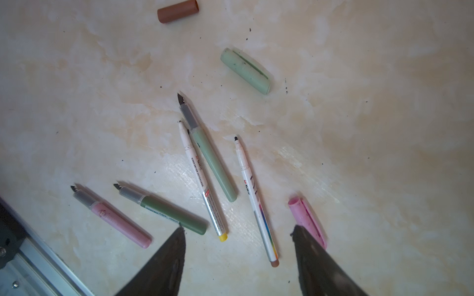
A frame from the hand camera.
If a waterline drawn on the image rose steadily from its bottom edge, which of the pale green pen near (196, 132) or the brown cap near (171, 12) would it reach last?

the brown cap

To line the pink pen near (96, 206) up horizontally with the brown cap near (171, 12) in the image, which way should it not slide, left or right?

left

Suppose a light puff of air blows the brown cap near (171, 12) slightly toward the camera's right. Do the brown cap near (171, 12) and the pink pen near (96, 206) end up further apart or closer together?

further apart

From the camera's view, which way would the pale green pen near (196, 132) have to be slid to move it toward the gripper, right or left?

right

